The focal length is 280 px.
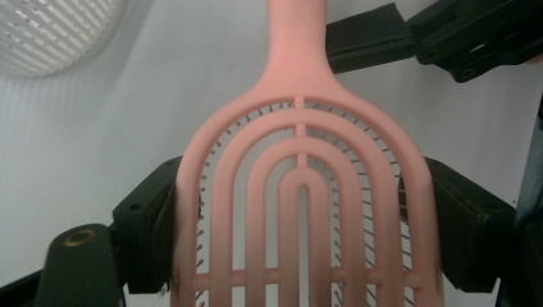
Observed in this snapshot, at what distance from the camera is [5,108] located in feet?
0.664

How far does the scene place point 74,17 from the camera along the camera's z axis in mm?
182

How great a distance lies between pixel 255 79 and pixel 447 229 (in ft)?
0.551

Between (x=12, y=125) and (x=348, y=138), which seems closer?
(x=348, y=138)

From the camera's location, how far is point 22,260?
18.3 cm

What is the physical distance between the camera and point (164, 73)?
208 mm

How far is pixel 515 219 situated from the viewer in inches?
2.44

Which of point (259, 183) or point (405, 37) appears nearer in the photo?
point (259, 183)

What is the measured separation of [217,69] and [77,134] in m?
0.111

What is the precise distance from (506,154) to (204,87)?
227mm

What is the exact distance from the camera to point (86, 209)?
0.190 meters

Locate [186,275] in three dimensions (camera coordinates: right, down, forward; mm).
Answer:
(-21, 30, 68)

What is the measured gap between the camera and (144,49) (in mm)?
212

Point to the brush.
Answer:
(301, 192)

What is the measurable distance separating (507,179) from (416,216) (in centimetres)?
18.5

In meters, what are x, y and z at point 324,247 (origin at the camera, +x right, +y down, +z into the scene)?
(0.013, 0.023, 0.068)

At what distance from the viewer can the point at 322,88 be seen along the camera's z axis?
0.079 metres
